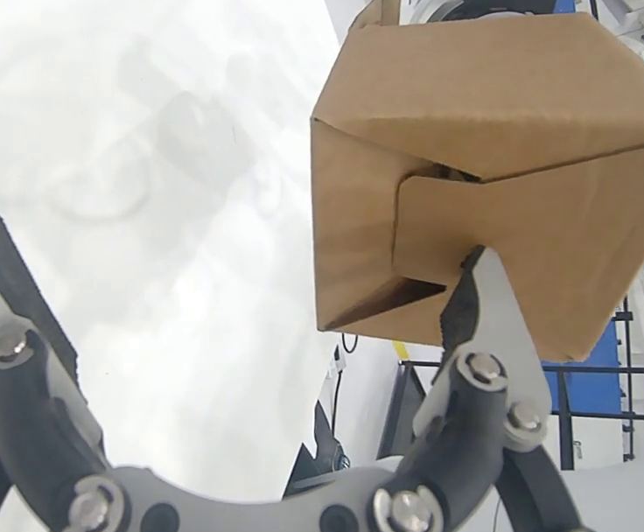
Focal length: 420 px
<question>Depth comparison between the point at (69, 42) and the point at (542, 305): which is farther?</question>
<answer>point at (69, 42)</answer>
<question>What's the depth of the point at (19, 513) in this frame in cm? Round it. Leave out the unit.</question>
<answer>20</answer>
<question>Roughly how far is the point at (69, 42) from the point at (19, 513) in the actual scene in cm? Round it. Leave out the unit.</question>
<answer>28</answer>
